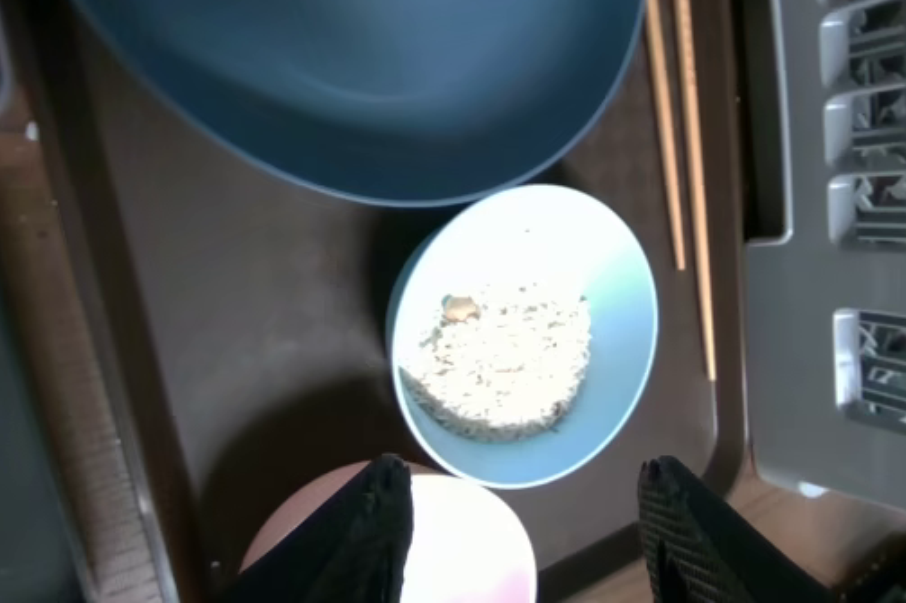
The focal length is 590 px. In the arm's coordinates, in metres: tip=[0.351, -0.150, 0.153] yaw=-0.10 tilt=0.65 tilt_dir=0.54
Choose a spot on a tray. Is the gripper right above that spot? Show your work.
Tray: at (236, 269)
Where the gripper would land: (312, 334)
Error right in the picture ≈ -0.026 m
Error up in the picture ≈ 0.028 m
Picture right, in the arm's axes = (cos(yaw), sin(yaw)) = (cos(-0.10), sin(-0.10)) = (0.995, -0.100)
Picture up, in the arm's axes = (-sin(yaw), cos(yaw)) = (0.100, 0.995)
Move = error right · picture right + error up · picture up = -0.026 · (0.995, -0.100) + 0.028 · (0.100, 0.995) = (-0.023, 0.030) m
Goal = tip + move = (0.351, -0.150) + (-0.023, 0.030) = (0.328, -0.120) m
Distance to move = √((-0.023)² + 0.030²) = 0.038 m
Lined up (within 0.02 m)? 0.038 ≥ 0.02, so no
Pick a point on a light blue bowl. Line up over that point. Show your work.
Light blue bowl: at (541, 233)
Where the gripper would land: (312, 334)
Error right in the picture ≈ 0.093 m
Error up in the picture ≈ 0.041 m
Picture right, in the arm's axes = (cos(yaw), sin(yaw)) = (cos(-0.10), sin(-0.10)) = (0.995, -0.100)
Picture up, in the arm's axes = (-sin(yaw), cos(yaw)) = (0.100, 0.995)
Move = error right · picture right + error up · picture up = 0.093 · (0.995, -0.100) + 0.041 · (0.100, 0.995) = (0.097, 0.031) m
Goal = tip + move = (0.351, -0.150) + (0.097, 0.031) = (0.448, -0.119) m
Distance to move = √(0.097² + 0.031²) = 0.102 m
Lined up to begin with (within 0.02 m)? 0.102 ≥ 0.02, so no
